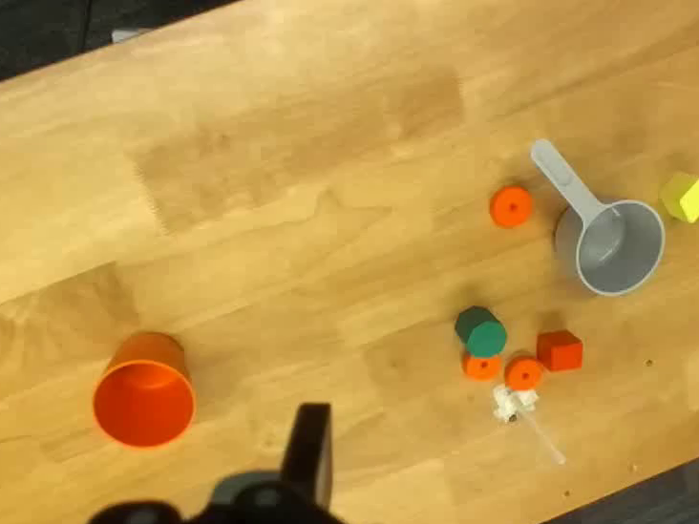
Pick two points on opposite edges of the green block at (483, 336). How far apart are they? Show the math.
Actual size ≈ 4.9 cm
Edges: (468, 309), (494, 355)
Size in the image = sqrt((494 - 468)^2 + (355 - 309)^2) = 53 px
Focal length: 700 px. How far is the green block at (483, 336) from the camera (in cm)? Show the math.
Distance = focal length * actual size / size in the image = 700 * 4.9 / 53 = 64.7 cm
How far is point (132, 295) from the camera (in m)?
0.586
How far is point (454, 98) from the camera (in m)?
0.585
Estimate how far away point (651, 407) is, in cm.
77.2
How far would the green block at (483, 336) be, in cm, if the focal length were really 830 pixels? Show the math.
Distance = focal length * actual size / size in the image = 830 * 4.9 / 53 = 76.7 cm
